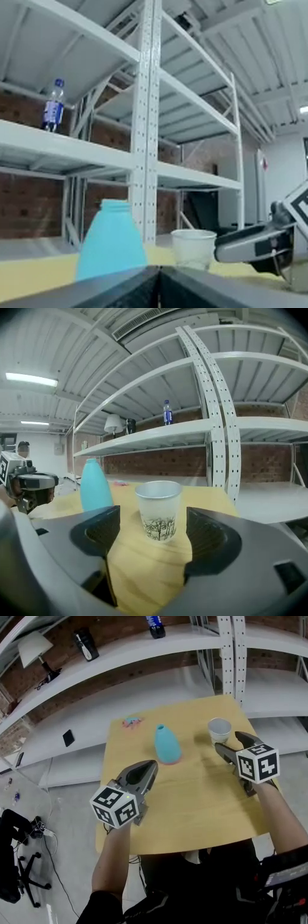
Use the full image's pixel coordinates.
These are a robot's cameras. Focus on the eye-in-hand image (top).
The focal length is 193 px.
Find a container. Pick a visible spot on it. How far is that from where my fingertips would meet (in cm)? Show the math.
Where the fingertips would meet: at (175, 260), depth ≈ 11.0 cm
Container: at (113, 240), depth ≈ 15.8 cm
Forward = object depth - fingertip depth = 15.8 - 11.0 = 4.8 cm
Right of the fingertips ≈ -5.0 cm
Down from the fingertips ≈ 0.6 cm
Total distance = sqrt(forward^2 + right^2 + down^2) = sqrt(4.8^2 + (-5.0)^2 + 0.6^2) = 7.0 cm
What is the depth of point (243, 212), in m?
1.333
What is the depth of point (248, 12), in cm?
146.8
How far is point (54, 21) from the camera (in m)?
0.494
